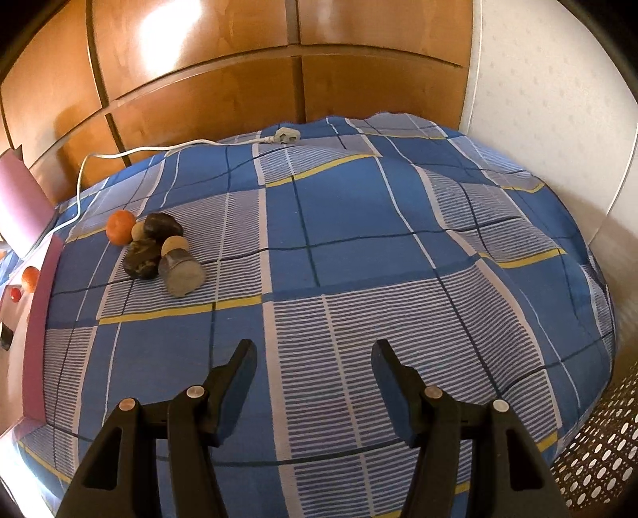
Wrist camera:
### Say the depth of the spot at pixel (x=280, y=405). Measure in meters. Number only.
0.122

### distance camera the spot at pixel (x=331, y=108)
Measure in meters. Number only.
0.398

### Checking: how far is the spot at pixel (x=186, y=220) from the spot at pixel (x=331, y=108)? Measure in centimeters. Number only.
36.0

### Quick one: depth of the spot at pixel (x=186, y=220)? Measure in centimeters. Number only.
24.0

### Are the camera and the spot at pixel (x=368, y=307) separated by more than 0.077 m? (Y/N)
Y.

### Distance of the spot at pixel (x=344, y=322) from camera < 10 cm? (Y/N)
N.

